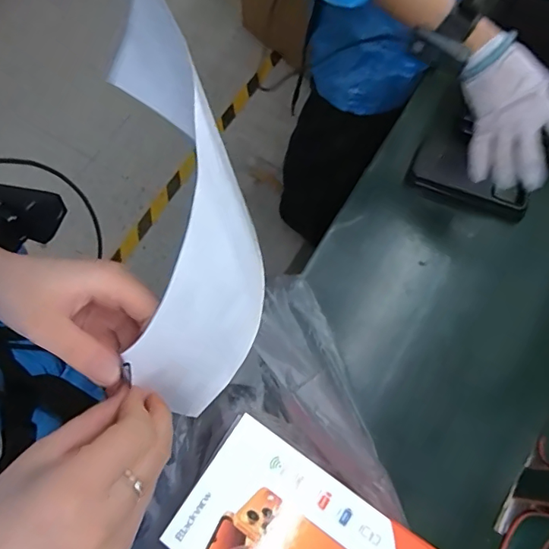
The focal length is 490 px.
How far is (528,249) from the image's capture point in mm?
725

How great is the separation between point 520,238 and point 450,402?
0.266 metres

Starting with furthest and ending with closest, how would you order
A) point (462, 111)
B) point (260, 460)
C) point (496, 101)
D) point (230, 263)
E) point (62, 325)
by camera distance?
point (462, 111) → point (496, 101) → point (260, 460) → point (230, 263) → point (62, 325)

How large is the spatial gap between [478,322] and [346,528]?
45.4cm

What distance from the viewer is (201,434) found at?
23.69 inches

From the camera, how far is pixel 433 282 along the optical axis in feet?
2.275

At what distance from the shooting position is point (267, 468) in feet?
1.039

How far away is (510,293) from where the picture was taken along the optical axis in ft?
2.300

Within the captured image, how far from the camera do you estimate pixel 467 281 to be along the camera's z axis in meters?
0.702

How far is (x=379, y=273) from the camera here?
684 millimetres

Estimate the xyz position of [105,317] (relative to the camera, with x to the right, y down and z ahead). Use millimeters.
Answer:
(-106, 27, 303)

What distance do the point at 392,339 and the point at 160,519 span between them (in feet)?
1.188

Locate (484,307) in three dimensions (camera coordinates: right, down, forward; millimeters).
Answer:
(287, 45, 695)

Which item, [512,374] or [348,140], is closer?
[512,374]

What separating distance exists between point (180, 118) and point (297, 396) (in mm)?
309

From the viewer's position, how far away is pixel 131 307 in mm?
279

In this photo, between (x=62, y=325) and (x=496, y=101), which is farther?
(x=496, y=101)

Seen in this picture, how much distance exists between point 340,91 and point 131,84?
0.552 metres

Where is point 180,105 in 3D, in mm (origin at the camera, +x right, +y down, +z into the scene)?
(-68, -122, 347)

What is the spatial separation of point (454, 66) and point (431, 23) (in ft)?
0.196

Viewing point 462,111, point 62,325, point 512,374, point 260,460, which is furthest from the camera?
point 462,111

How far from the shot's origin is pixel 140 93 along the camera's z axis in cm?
35.3

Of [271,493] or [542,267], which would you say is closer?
[271,493]
